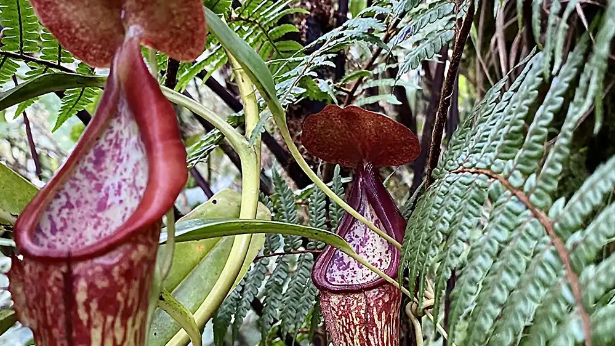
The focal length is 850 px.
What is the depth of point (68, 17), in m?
0.215
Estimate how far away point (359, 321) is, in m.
0.306
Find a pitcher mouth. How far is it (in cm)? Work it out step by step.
Position in the image: (109, 182)
Endpoints: (58, 259), (158, 86)
Size in the image = √((158 − 58)² + (259 − 86)²) = 200 px
True size ≈ 5.0 cm
Depth = focal length × true size ÷ size in the image = 850 × 5.0 ÷ 200 = 21.2 cm
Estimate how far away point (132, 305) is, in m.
0.205
